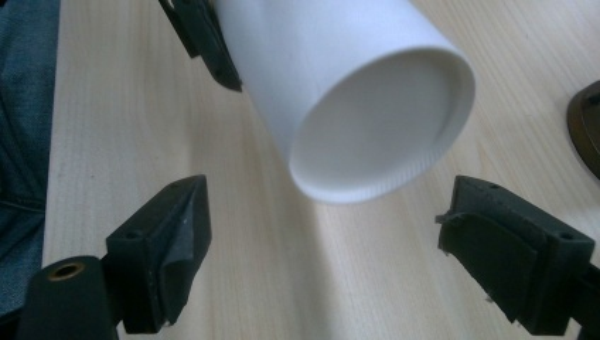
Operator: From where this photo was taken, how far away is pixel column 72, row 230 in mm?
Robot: 151
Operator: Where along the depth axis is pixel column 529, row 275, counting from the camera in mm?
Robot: 63
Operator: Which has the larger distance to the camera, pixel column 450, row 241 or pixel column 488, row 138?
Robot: pixel column 488, row 138
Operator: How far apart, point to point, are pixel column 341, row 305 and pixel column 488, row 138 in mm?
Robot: 154
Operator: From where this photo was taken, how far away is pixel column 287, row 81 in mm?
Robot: 77
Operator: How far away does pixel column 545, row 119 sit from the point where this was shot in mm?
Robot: 229
